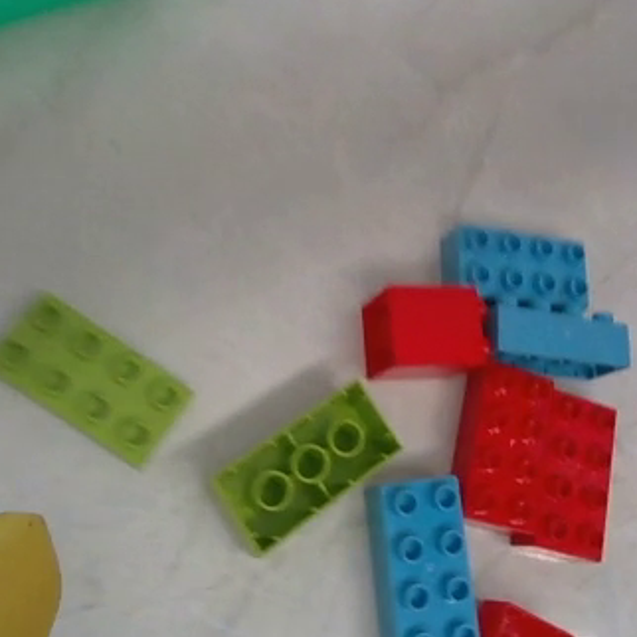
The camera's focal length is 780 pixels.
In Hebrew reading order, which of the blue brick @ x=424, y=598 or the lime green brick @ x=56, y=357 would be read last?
the lime green brick
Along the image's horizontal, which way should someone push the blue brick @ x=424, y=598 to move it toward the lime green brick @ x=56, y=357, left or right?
left
